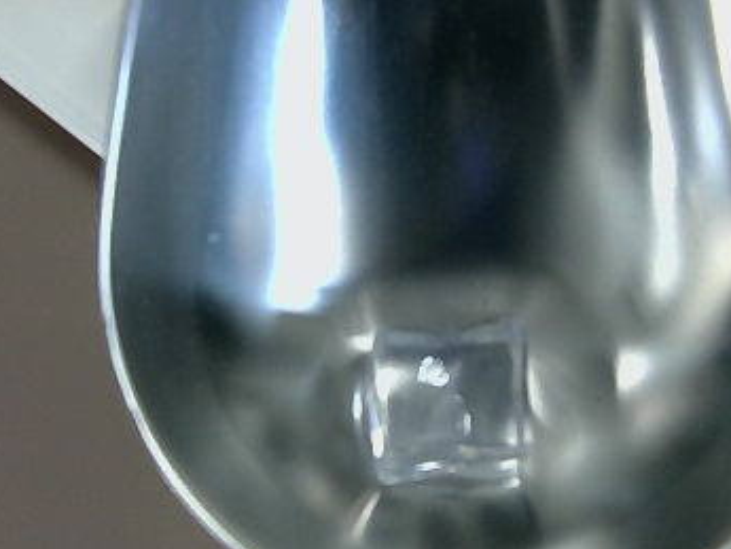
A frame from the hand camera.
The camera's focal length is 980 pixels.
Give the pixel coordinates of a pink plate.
There isn't a pink plate in this view.

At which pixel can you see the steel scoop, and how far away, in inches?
(x=488, y=179), 6.1 inches

